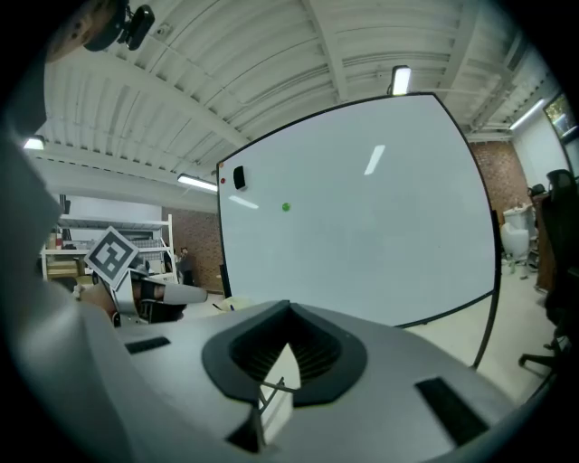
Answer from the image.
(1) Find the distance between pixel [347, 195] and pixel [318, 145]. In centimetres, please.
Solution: 24.5
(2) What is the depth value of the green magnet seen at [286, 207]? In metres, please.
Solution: 0.537
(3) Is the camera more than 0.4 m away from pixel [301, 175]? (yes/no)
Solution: yes
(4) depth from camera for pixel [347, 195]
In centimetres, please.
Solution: 45.4
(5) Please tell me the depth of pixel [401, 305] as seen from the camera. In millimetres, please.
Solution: 365
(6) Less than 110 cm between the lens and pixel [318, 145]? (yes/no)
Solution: yes
